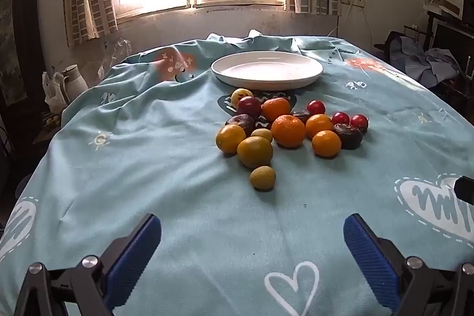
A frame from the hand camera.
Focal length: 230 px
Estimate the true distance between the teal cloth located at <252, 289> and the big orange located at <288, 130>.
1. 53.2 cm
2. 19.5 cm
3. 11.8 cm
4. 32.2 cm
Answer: 2
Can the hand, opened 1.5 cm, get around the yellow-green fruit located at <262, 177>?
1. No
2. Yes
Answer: 1
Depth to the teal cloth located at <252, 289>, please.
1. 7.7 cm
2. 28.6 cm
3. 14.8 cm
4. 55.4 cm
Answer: 3
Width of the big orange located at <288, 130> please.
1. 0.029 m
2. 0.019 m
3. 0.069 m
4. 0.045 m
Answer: 4
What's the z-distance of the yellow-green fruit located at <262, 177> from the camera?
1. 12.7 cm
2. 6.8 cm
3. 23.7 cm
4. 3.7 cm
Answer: 3
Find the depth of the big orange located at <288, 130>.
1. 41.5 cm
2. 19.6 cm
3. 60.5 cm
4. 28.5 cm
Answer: 4
